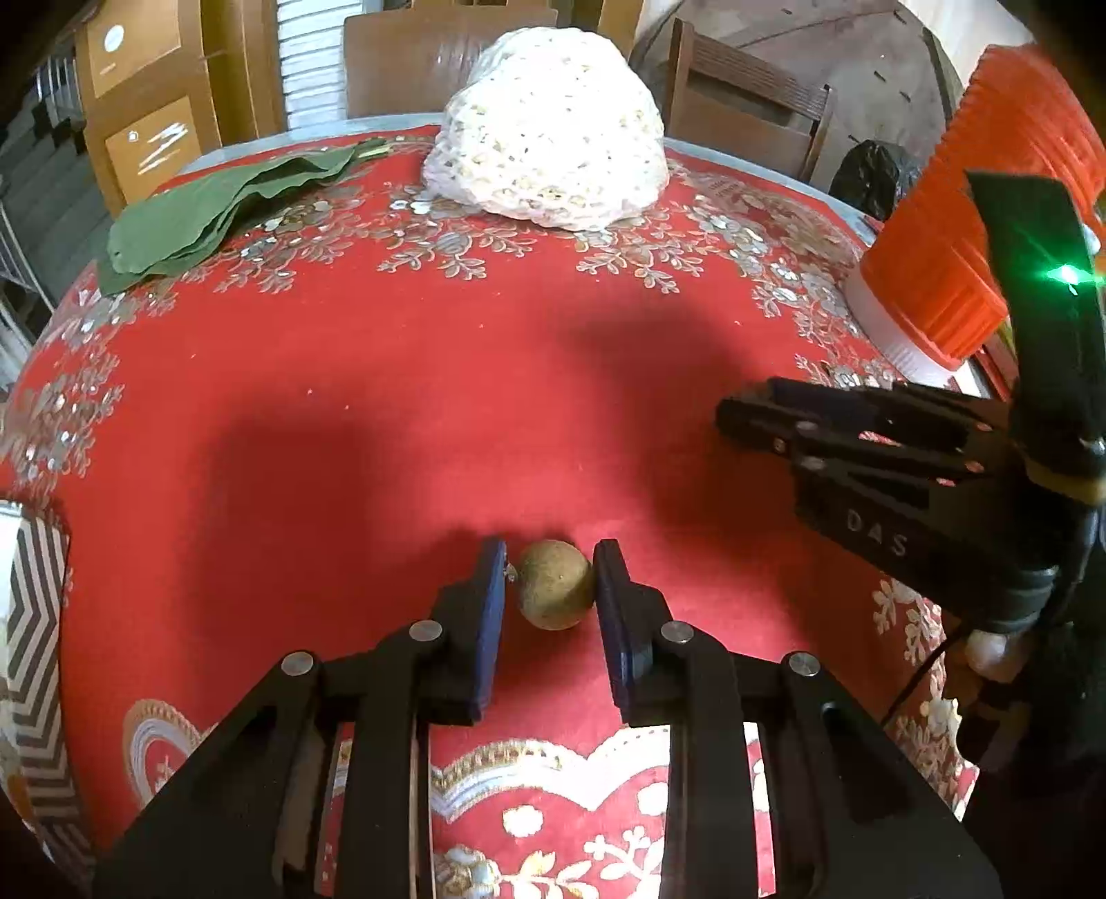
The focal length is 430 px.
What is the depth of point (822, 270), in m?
0.282
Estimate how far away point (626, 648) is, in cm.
7.8
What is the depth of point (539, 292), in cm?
20.3
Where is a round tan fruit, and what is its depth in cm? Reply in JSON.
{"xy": [556, 585], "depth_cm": 10.7}
